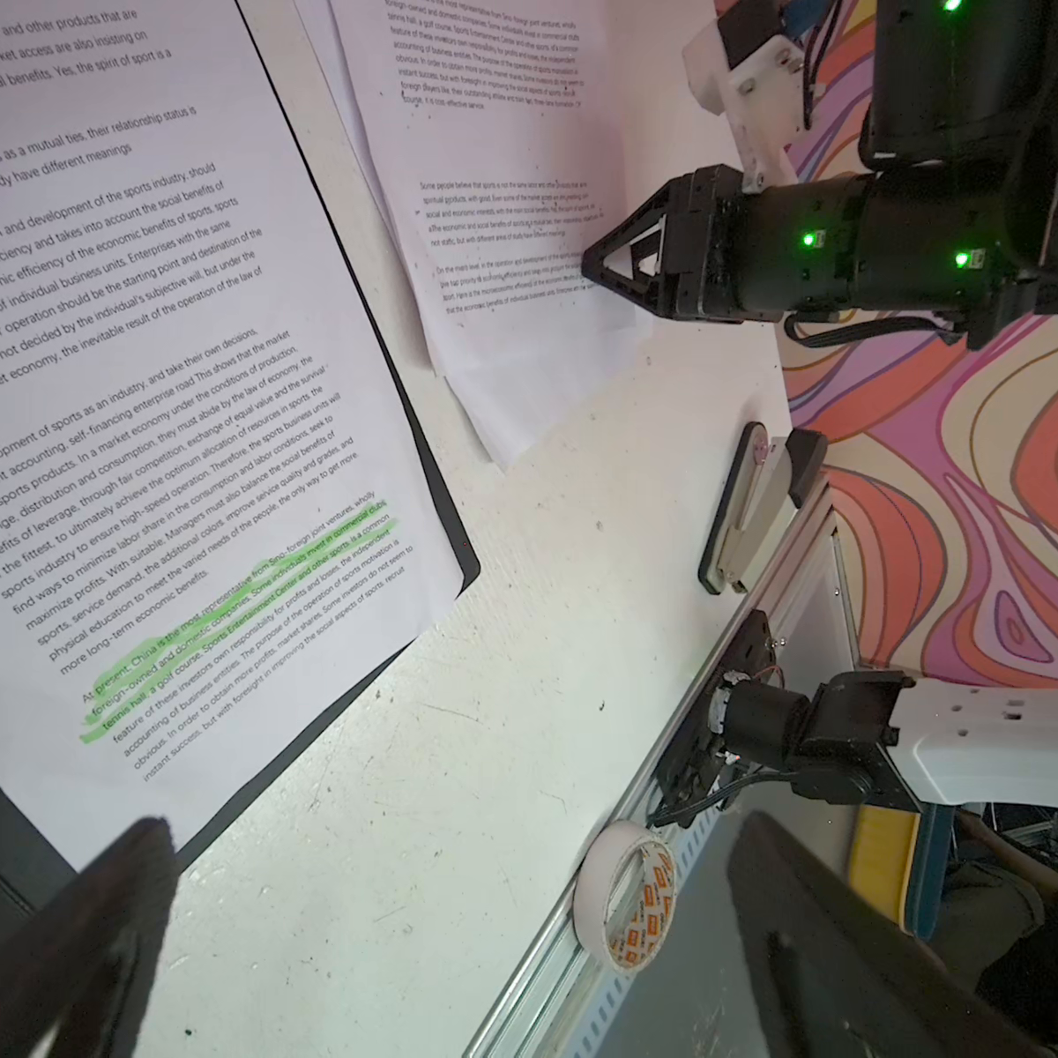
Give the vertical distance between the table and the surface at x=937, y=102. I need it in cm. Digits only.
18.4
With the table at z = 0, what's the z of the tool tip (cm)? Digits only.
17.7
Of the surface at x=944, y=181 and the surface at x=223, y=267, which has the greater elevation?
surface at x=944, y=181
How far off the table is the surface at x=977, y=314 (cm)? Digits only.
19.3
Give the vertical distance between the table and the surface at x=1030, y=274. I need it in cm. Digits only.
20.8
